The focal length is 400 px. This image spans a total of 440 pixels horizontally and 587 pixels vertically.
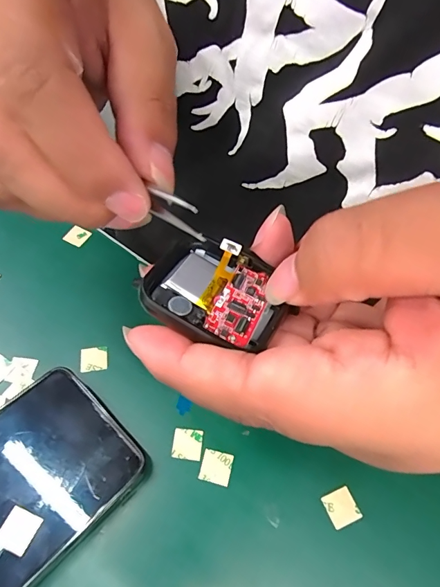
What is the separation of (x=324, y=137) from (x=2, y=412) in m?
0.210

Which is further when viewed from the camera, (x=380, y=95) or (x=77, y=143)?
(x=380, y=95)

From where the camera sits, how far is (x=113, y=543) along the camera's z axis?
0.188 metres

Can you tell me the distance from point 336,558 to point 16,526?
149 mm

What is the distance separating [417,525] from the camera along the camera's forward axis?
0.196 meters

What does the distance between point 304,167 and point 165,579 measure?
0.664 feet

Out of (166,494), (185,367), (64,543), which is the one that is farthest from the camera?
(166,494)

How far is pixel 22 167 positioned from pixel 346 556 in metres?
0.214

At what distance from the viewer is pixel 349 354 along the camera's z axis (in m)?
0.095

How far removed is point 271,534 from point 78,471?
9.9cm

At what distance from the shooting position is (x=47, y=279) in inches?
10.93

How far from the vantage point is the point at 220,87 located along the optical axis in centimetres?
20.2

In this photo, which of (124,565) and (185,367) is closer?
(185,367)

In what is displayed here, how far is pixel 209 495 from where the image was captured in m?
0.202

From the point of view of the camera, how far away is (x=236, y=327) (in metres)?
0.122

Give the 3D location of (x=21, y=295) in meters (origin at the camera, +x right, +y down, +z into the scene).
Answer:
(-0.133, 0.001, 0.268)

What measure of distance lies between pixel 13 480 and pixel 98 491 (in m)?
0.041

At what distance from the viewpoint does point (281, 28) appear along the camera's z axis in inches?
6.50

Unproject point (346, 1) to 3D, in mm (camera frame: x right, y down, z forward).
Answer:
(46, -107, 146)

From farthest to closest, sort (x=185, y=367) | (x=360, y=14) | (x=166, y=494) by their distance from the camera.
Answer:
(x=166, y=494) → (x=360, y=14) → (x=185, y=367)

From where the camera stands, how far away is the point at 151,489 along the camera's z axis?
7.93 inches

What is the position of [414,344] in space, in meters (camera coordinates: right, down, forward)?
(0.045, 0.012, 0.092)

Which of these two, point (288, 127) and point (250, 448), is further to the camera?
point (250, 448)
